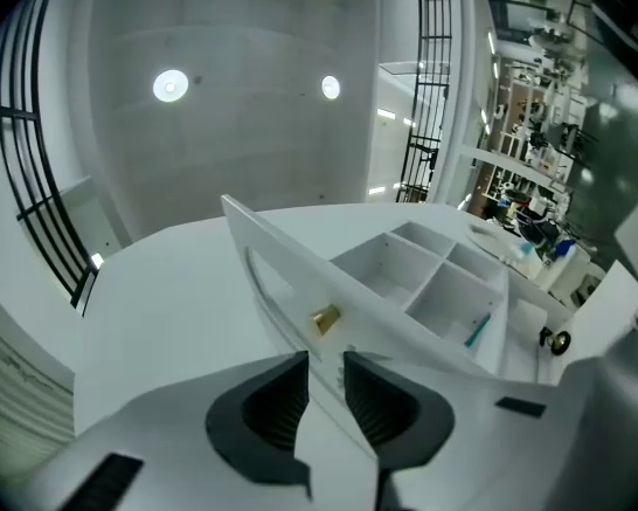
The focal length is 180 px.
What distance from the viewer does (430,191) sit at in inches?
158.42

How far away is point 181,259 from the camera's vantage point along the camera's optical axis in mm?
1153

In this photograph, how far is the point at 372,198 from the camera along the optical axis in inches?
236.83

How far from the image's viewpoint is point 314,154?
5.105 m

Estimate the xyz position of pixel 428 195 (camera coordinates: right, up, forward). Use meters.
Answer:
(2.890, 1.622, 4.131)

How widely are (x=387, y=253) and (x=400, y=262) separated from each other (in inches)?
3.29

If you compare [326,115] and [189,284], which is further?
[326,115]

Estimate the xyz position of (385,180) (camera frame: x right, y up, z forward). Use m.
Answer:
(2.206, 2.553, 5.518)

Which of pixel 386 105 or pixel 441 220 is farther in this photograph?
pixel 386 105

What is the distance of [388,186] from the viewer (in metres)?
5.615

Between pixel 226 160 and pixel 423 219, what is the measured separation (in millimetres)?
4492

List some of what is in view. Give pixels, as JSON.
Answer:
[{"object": "knob", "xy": [325, 318]}]

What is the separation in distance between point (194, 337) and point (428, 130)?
6.111 m

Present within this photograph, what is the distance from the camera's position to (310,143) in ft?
15.804

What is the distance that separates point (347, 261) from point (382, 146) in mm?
5670

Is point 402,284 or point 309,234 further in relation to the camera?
point 309,234

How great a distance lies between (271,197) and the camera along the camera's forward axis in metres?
5.033

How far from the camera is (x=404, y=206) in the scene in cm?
211.2
